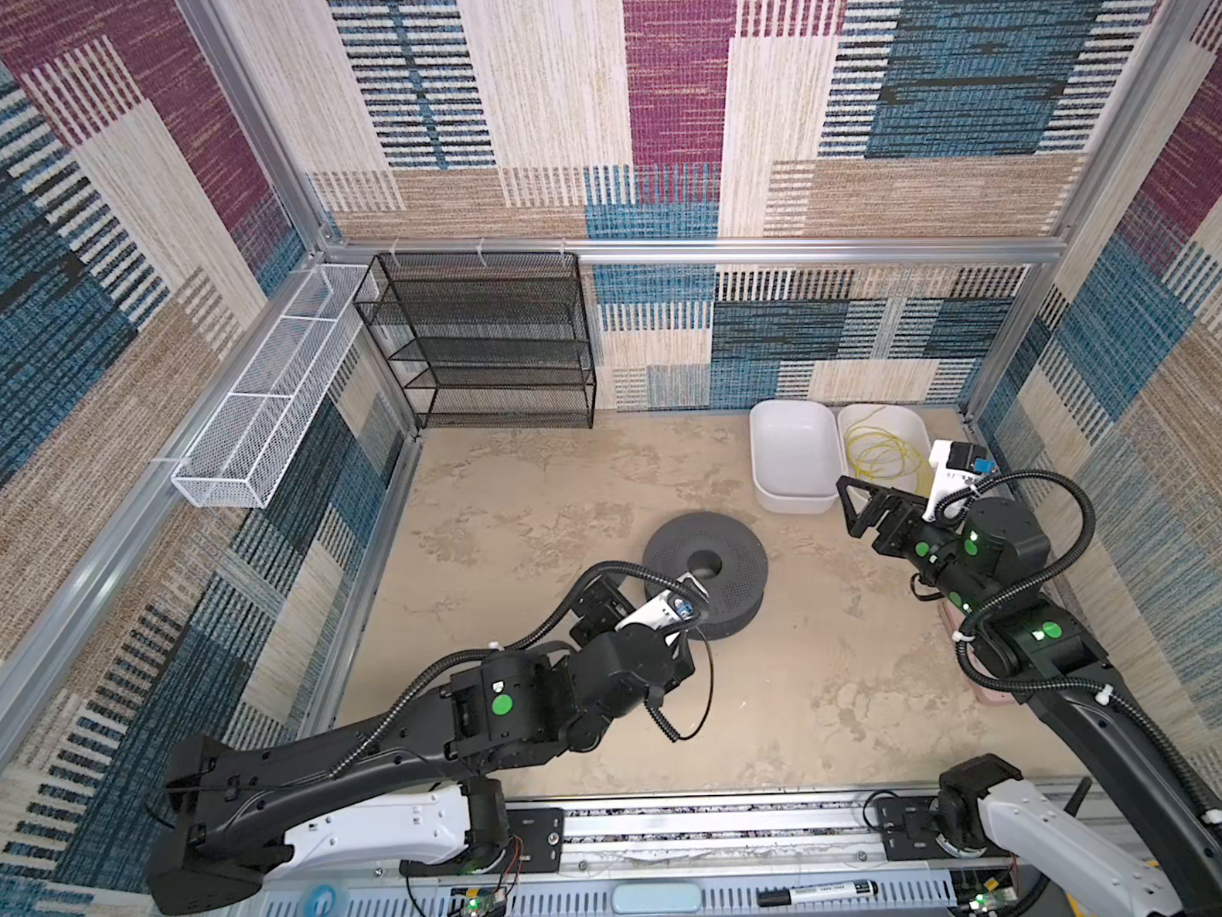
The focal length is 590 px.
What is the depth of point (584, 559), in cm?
102.4
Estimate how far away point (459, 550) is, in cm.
103.5
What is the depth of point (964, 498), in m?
0.617
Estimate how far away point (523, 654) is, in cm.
50.5
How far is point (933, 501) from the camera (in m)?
0.631
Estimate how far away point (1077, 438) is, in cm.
96.9
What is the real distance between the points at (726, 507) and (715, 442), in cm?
16.4
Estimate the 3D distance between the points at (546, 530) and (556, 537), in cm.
2.8
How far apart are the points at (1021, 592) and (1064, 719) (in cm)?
10.8
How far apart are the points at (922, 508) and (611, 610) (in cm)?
35.1
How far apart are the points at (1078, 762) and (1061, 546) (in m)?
0.632
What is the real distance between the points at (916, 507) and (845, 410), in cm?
57.4
